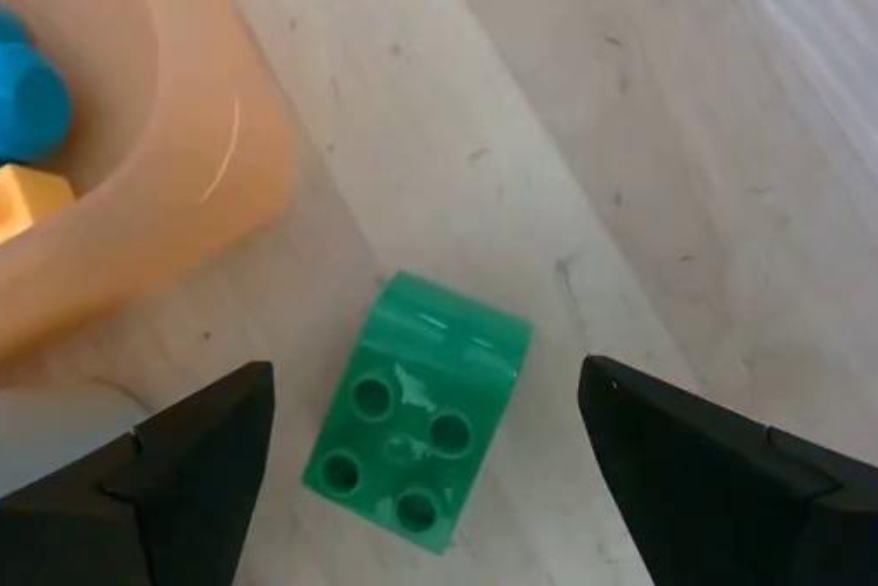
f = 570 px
> i need the depth for the green four-stud block located at 417,414
In cm, please.
10cm
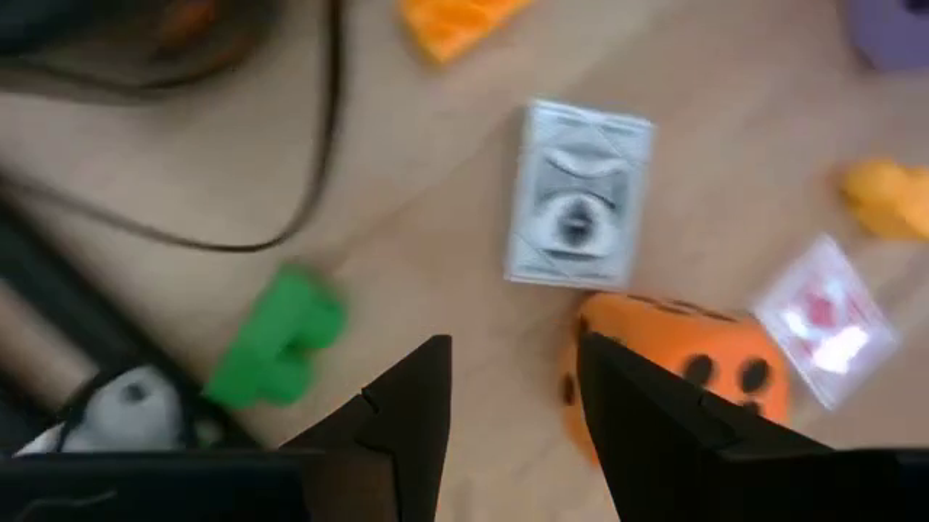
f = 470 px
> i need the depth for the orange die located at 696,364
In cm, please.
18cm
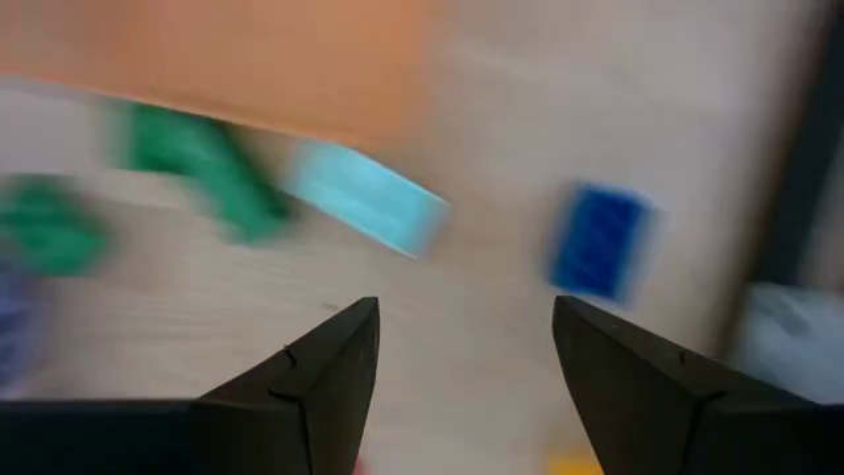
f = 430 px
> i need the depth for the blue block located at 596,240
In cm, please.
20cm
